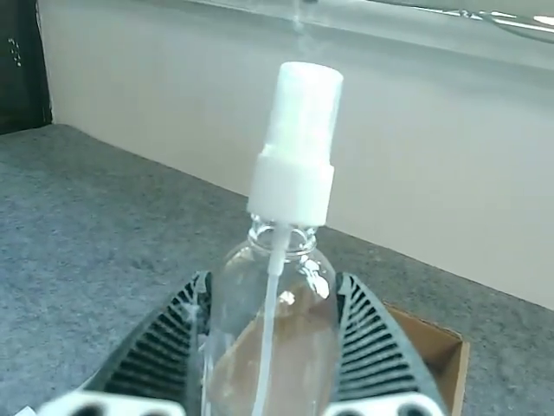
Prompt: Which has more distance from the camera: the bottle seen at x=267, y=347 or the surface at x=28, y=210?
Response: the surface at x=28, y=210

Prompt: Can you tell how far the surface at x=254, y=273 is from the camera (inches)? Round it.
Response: 4in

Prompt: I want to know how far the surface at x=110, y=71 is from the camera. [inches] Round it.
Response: 23in

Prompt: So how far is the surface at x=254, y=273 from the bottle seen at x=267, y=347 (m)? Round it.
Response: 0.02m

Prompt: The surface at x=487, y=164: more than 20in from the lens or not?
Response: nope

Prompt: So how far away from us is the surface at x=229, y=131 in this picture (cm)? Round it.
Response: 53cm

